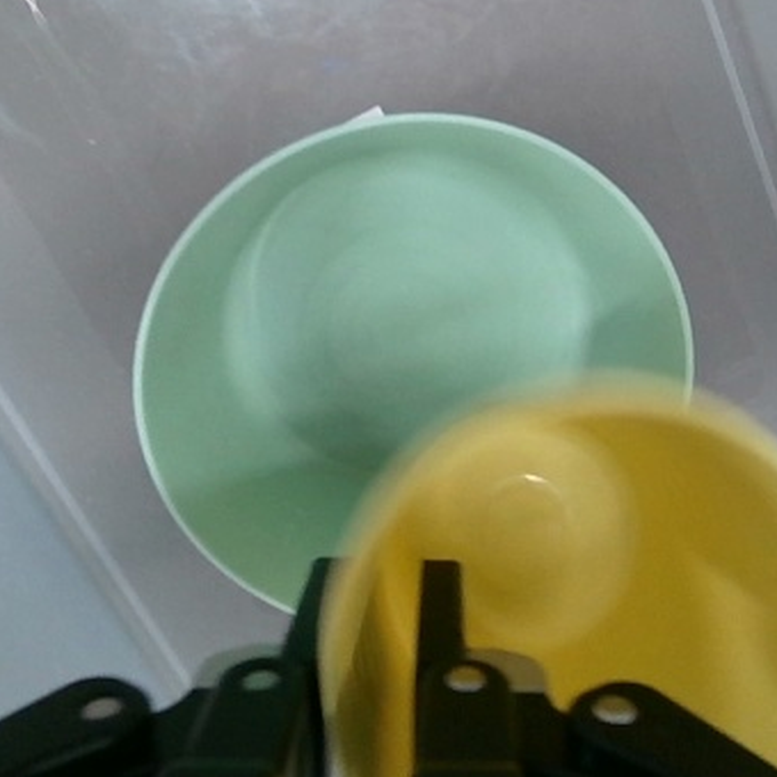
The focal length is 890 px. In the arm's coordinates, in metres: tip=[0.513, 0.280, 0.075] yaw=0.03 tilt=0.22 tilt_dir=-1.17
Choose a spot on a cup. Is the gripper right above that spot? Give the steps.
Cup: pixel (641, 613)
Going straight down, the gripper lands at: (385, 612)
Offset right in the image ~ 0.054 m
Offset up in the image ~ -0.016 m
Image right, in the arm's axes = (cos(yaw), sin(yaw)) = (cos(0.03), sin(0.03)) = (1.000, 0.030)
Image up, in the arm's axes = (-sin(yaw), cos(yaw)) = (-0.030, 1.000)
Move = offset right * image right + offset up * image up = 0.054 * (1.000, 0.030) + (-0.016) * (-0.030, 1.000) = (0.054, -0.014) m
Goal = tip + move = (0.513, 0.280) + (0.054, -0.014) = (0.567, 0.266) m
Distance to move = sqrt(0.054**2 + (-0.014)**2) = 0.056 m
Lined up (within 0.02 m)? 0.056 >= 0.02, so no
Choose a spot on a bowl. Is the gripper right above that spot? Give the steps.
Bowl: pixel (389, 314)
Going straight down, the gripper lands at: (385, 612)
Offset right in the image ~ 0.004 m
Offset up in the image ~ 0.031 m
Image right, in the arm's axes = (cos(yaw), sin(yaw)) = (cos(0.03), sin(0.03)) = (1.000, 0.030)
Image up, in the arm's axes = (-sin(yaw), cos(yaw)) = (-0.030, 1.000)
Move = offset right * image right + offset up * image up = 0.004 * (1.000, 0.030) + 0.031 * (-0.030, 1.000) = (0.003, 0.031) m
Goal = tip + move = (0.513, 0.280) + (0.003, 0.031) = (0.516, 0.311) m
Distance to move = sqrt(0.003**2 + 0.031**2) = 0.031 m
Lined up (within 0.02 m)? 0.031 >= 0.02, so no
